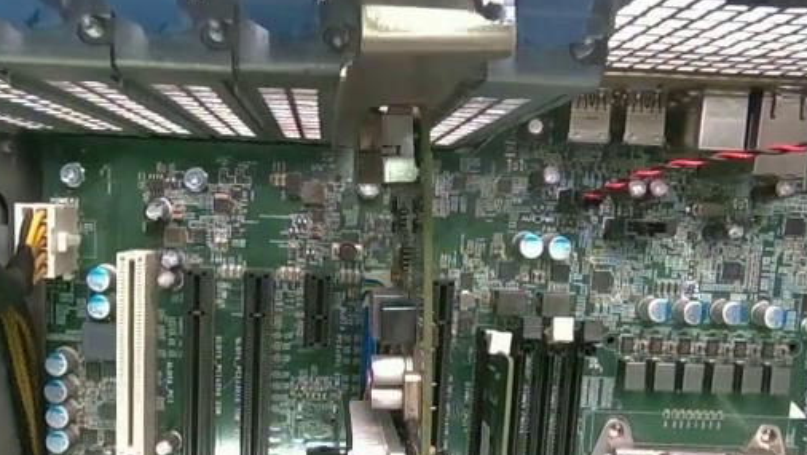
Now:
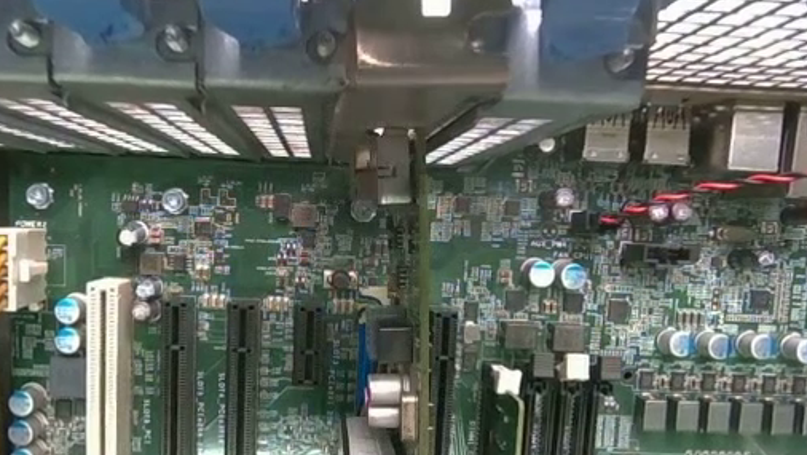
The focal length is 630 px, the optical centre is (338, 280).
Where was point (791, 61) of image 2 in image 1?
[748, 50]
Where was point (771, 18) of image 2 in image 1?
[720, 12]
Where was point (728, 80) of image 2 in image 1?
[696, 67]
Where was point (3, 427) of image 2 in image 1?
[40, 385]
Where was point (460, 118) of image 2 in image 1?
[452, 98]
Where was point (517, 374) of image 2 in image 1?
[508, 335]
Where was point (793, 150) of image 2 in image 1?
[757, 131]
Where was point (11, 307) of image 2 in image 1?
[50, 274]
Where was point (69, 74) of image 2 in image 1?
[128, 59]
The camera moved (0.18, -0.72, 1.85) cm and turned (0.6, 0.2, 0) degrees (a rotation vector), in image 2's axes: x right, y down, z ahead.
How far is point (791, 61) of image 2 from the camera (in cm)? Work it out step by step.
Match in image 1: (748, 50)
Lens distortion: small
Without the rotation = (748, 50) rotated by (-0.6, -0.2, 0) degrees = (743, 58)
Disparity in x = 743 − 791 = -48 px
Pixels from centre = 743 − 338 = 405 px
Depth = (focal length × move right − pixels from centre × move ahead) / disparity = (630 × 0.18 − 405 × 1.85) / (-48) = (113.4 − 749.25) / (-48) = -635.85 / (-48) = 13.2 cm
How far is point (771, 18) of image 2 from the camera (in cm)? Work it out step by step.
Match in image 1: (720, 12)
Lens distortion: small
Without the rotation = (720, 12) rotated by (-0.6, -0.2, 0) degrees = (715, 20)
Disparity in x = 715 − 771 = -56 px
Pixels from centre = 715 − 338 = 377 px
Depth = (focal length × move right − pixels from centre × move ahead) / disparity = (630 × 0.18 − 377 × 1.85) / (-56) = (113.4 − 697.45) / (-56) = -584.05 / (-56) = 10.4 cm
